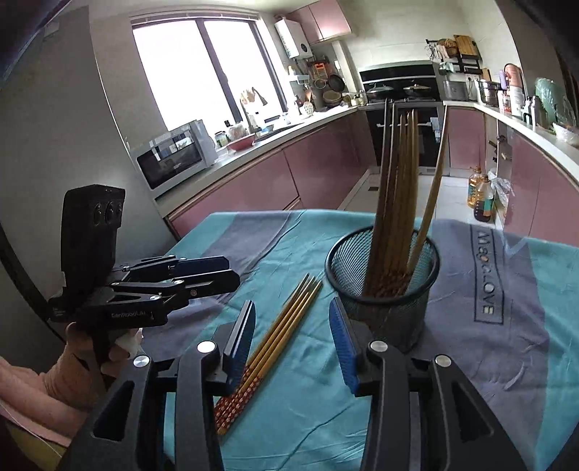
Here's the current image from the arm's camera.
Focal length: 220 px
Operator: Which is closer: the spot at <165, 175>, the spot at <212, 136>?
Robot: the spot at <165, 175>
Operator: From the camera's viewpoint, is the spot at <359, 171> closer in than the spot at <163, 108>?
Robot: nope
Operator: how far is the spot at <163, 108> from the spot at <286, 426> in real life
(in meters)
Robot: 1.66 metres
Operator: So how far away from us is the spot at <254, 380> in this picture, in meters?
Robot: 0.19 metres
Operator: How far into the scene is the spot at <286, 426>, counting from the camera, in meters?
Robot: 0.15 metres
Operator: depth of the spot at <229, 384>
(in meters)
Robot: 0.06 metres
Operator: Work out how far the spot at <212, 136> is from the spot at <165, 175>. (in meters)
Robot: 0.74 metres
